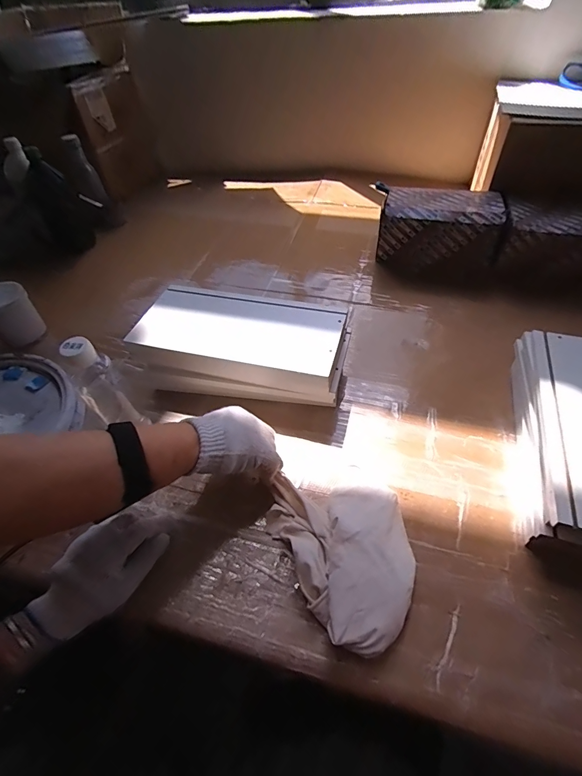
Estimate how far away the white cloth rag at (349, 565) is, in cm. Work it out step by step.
Edges: (278, 472), (377, 656)
Actual size ≈ 23.0 cm
Size in pixels = √((377 − 278)² + (656 − 472)²) = 209 px
Focal length ≈ 370 px
Distance = focal length × actual size / size in pixels = 370 × 23.0 / 209 = 40.7 cm
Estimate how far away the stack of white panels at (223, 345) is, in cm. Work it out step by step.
Edges: (127, 334), (345, 360)
Actual size ≈ 34.2 cm
Size in pixels = √((345 − 127)² + (360 − 334)²) = 220 px
Distance = focal length × actual size / size in pixels = 370 × 34.2 / 220 = 57.5 cm
